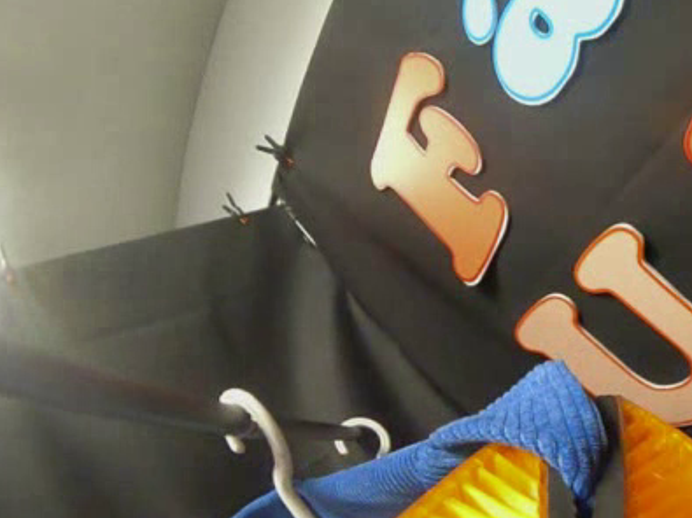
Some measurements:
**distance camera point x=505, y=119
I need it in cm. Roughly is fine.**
70 cm

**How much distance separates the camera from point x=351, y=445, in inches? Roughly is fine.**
24 in

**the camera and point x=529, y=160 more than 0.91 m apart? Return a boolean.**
false

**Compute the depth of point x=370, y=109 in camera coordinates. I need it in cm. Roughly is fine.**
98 cm

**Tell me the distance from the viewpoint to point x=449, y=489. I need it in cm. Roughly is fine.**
11 cm

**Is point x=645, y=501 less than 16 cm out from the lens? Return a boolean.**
true

